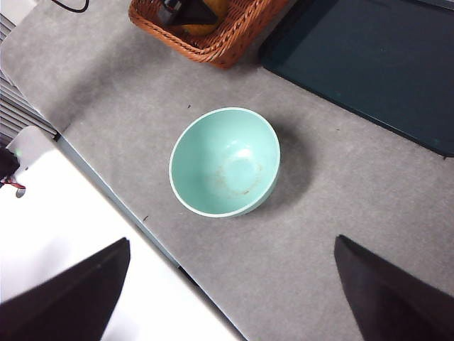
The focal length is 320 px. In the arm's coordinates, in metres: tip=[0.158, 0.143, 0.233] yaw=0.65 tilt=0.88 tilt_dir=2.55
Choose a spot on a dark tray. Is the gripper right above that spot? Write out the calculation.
Dark tray: pixel (369, 64)
Going straight down, the gripper lands at: (313, 292)
Offset right in the image: about 0.088 m
Offset up in the image: about 0.240 m
Image right, in the arm's axes = (cos(yaw), sin(yaw)) = (cos(0.65), sin(0.65)) = (0.796, 0.605)
Image up, in the arm's axes = (-sin(yaw), cos(yaw)) = (-0.605, 0.796)
Move = offset right * image right + offset up * image up = 0.088 * (0.796, 0.605) + 0.240 * (-0.605, 0.796) = (-0.075, 0.244) m
Target = tip + move = (0.158, 0.143) + (-0.075, 0.244) = (0.083, 0.387) m
Length of the move = sqrt((-0.075)^2 + 0.244^2) = 0.255 m
Lined up (within 0.02 m)? 0.255 >= 0.02, so no
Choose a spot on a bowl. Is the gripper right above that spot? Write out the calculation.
Bowl: pixel (225, 162)
Going straight down, the gripper lands at: (313, 292)
Offset right in the image: about -0.086 m
Offset up in the image: about 0.146 m
Image right, in the arm's axes = (cos(yaw), sin(yaw)) = (cos(0.65), sin(0.65)) = (0.796, 0.605)
Image up, in the arm's axes = (-sin(yaw), cos(yaw)) = (-0.605, 0.796)
Move = offset right * image right + offset up * image up = -0.086 * (0.796, 0.605) + 0.146 * (-0.605, 0.796) = (-0.157, 0.064) m
Target = tip + move = (0.158, 0.143) + (-0.157, 0.064) = (0.001, 0.207) m
Length of the move = sqrt((-0.157)^2 + 0.064^2) = 0.170 m
Lined up (within 0.02 m)? 0.170 >= 0.02, so no
